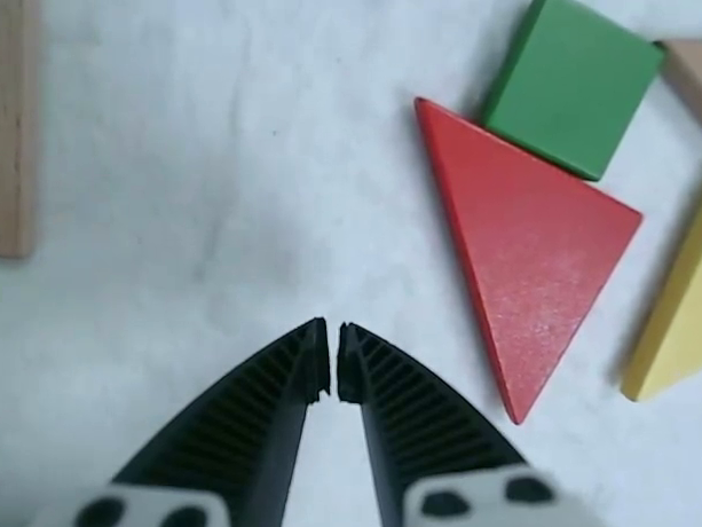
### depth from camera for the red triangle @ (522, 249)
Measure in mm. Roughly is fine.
137 mm

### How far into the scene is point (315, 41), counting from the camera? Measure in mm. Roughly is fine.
130 mm

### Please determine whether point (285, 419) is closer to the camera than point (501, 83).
yep

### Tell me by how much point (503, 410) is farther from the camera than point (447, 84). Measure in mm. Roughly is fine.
22 mm

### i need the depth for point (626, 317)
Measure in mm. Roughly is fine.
151 mm

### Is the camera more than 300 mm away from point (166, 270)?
nope

